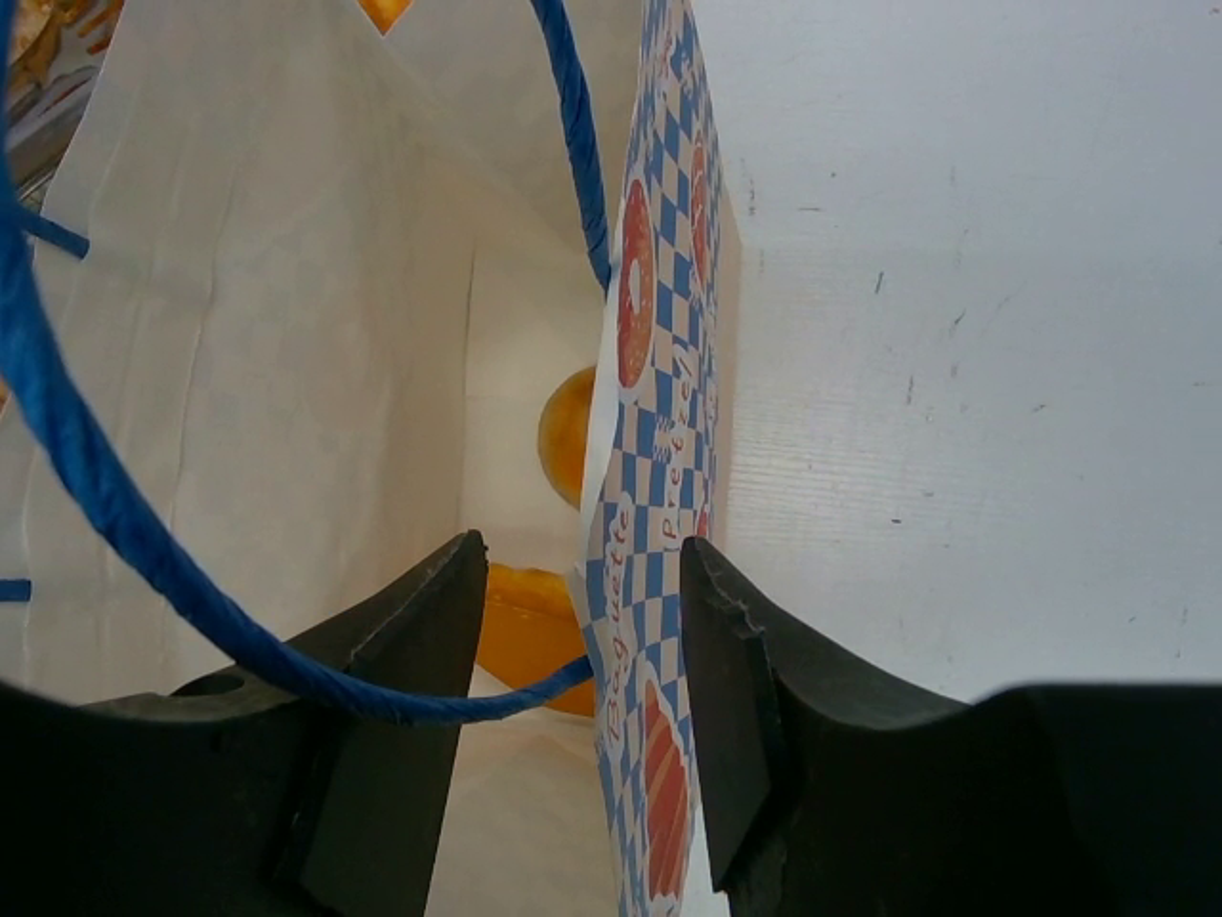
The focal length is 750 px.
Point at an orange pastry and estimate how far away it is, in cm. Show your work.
Pixel: (566, 411)
Edges: (556, 491), (569, 377)
Size in pixels = sqrt((569 - 556)^2 + (491 - 377)^2) = 115 px
Actual size: about 5.9 cm
Depth = focal length * actual size / size in pixels = 750 * 5.9 / 115 = 38.5 cm
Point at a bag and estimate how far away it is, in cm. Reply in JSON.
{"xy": [440, 300], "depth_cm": 37.6}
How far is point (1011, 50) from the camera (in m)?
0.401
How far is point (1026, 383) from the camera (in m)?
0.384
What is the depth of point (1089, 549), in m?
0.373
